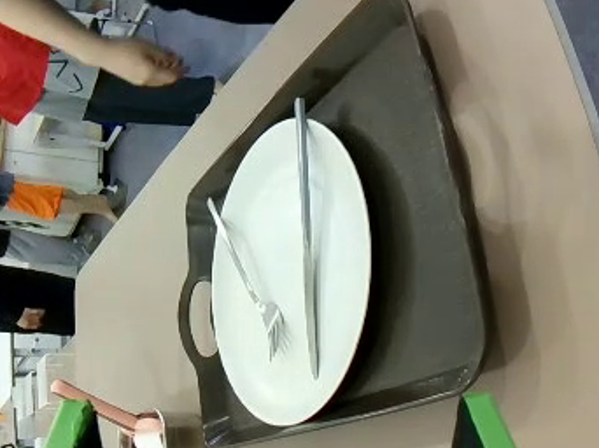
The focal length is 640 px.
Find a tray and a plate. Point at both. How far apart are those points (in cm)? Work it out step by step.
Tray: pixel (365, 84), depth: about 47.3 cm
Plate: pixel (279, 391), depth: about 52.4 cm
Offset across the image: about 25.4 cm
Depth offset = 52.4 - 47.3 = 5.1 cm
Total distance = sqrt(offset across the image^2 + depth offset^2) = sqrt(25.4^2 + 5.1^2) = 25.9 cm
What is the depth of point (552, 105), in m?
0.334
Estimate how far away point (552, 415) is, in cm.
31.6
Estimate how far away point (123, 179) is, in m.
4.147
